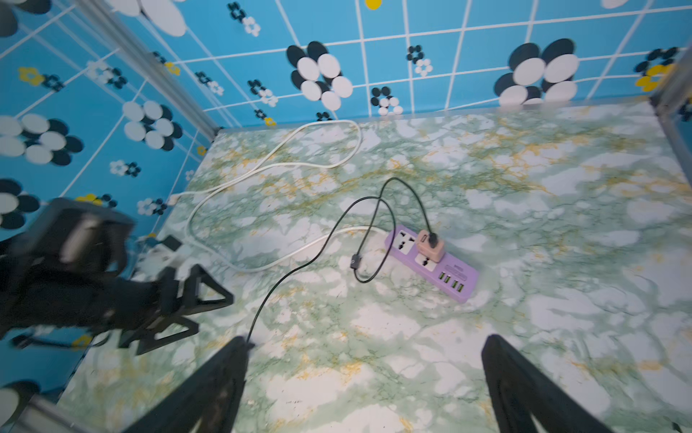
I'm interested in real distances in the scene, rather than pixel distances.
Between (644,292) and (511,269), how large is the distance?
16.1 cm

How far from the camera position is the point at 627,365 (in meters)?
0.302

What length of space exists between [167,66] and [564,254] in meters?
1.031

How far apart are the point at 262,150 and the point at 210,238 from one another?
0.271 metres

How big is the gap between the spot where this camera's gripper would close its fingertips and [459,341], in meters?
0.326

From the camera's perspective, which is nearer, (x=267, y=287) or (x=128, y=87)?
(x=267, y=287)

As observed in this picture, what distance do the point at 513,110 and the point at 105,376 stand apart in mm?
999

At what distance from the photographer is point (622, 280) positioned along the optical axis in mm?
344

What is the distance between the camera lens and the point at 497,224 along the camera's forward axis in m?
0.426

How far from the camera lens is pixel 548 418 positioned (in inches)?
2.53

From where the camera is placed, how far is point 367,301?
0.418 metres

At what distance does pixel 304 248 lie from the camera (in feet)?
1.648

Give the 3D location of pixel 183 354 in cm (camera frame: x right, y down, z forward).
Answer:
(-33.5, 25.2, 45.8)

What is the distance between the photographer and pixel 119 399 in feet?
1.470

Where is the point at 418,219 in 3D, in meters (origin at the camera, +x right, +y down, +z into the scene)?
(0.115, 0.013, 0.470)

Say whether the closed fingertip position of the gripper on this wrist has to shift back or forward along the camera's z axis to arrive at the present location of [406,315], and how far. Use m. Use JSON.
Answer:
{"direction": "forward", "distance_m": 0.297}

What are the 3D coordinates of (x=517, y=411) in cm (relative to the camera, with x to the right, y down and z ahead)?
(5.2, 6.1, 8.0)

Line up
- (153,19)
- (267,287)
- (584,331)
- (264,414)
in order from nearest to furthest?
(584,331) < (264,414) < (267,287) < (153,19)

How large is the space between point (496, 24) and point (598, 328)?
501mm

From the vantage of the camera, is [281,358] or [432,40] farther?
[432,40]

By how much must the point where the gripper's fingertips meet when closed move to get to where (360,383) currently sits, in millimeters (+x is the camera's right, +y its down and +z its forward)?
(1, 190, 268)

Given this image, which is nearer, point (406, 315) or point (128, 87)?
point (406, 315)

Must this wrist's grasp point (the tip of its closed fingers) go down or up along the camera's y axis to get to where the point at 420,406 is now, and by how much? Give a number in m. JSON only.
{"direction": "down", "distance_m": 0.199}

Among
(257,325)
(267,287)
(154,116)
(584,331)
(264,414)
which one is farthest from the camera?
(154,116)

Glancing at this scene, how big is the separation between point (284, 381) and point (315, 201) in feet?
1.075

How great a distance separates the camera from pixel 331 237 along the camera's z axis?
0.499 m

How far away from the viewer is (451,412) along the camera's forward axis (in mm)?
321
